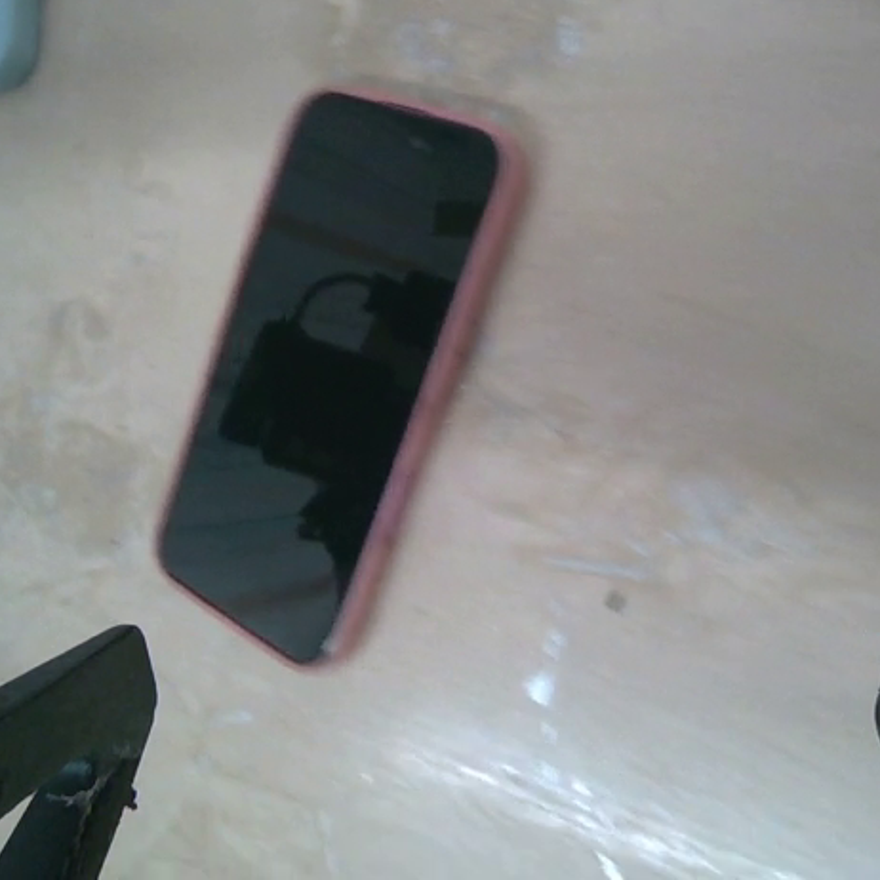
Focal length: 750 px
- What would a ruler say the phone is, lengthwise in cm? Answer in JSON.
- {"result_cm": 15}
